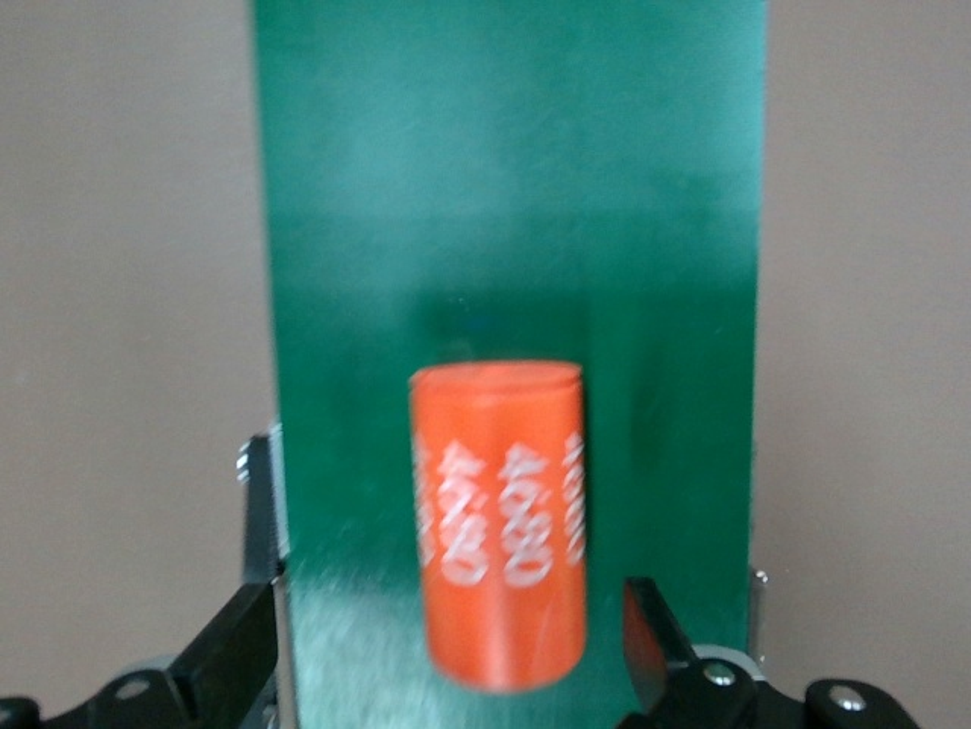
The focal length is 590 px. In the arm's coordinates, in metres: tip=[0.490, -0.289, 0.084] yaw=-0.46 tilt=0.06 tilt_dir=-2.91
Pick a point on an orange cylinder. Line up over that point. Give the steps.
Orange cylinder: at (496, 426)
Going straight down, the gripper lands at: (453, 593)
Gap right in the image ~ 0.013 m
Gap up in the image ~ 0.050 m
Image right, in the arm's axes = (cos(yaw), sin(yaw)) = (cos(-0.46), sin(-0.46)) = (0.896, -0.444)
Image up, in the arm's axes = (-sin(yaw), cos(yaw)) = (0.444, 0.896)
Move = gap right * image right + gap up * image up = 0.013 * (0.896, -0.444) + 0.050 * (0.444, 0.896) = (0.034, 0.039) m
Goal = tip + move = (0.490, -0.289) + (0.034, 0.039) = (0.524, -0.250) m
Length of the move = sqrt(0.034**2 + 0.039**2) = 0.052 m
Lined up before moving (within 0.02 m)? 0.052 >= 0.02, so no
